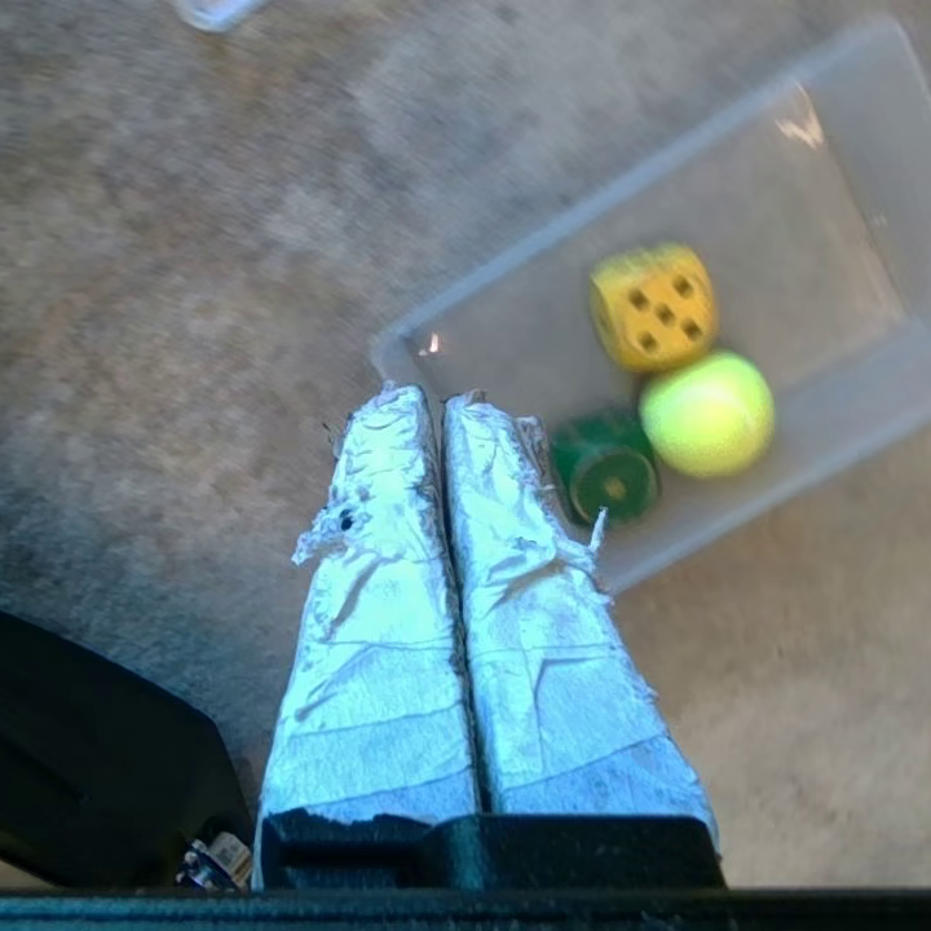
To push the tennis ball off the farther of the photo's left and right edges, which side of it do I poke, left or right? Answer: Right.
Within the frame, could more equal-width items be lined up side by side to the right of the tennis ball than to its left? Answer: No.
